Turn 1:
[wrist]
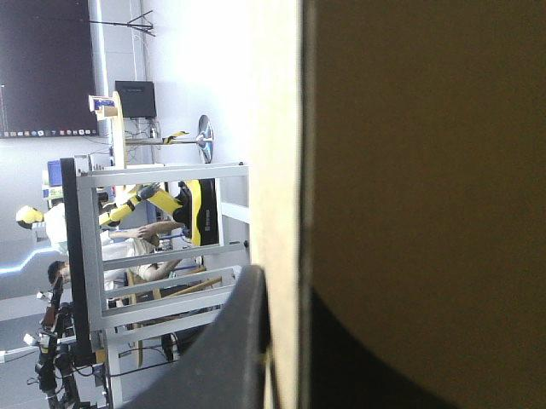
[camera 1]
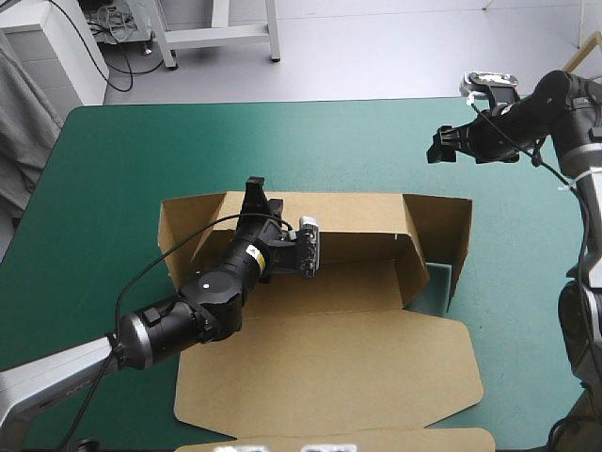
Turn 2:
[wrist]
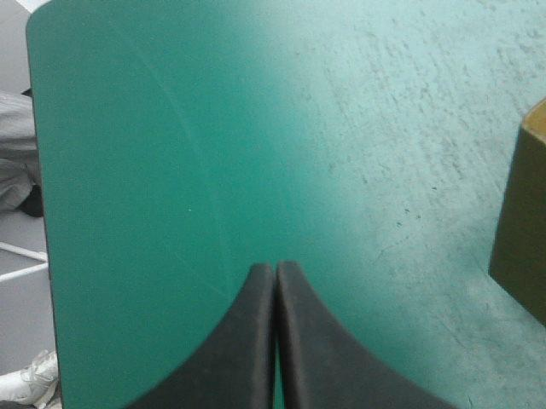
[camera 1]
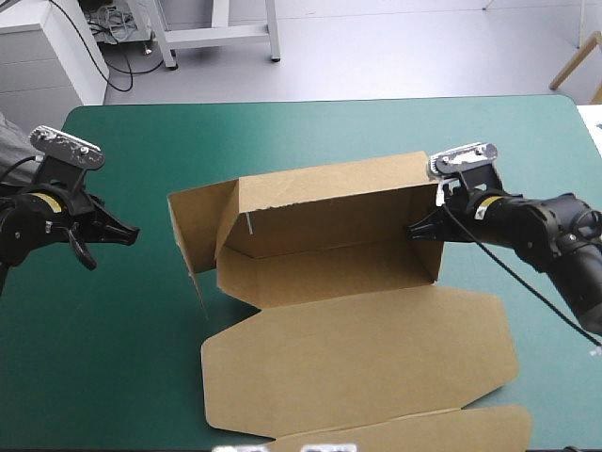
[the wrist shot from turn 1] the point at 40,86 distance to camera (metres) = 3.87
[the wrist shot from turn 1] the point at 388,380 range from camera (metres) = 0.06
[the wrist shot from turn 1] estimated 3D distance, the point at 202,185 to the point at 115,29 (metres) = 2.62
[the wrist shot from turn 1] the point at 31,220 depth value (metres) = 3.25
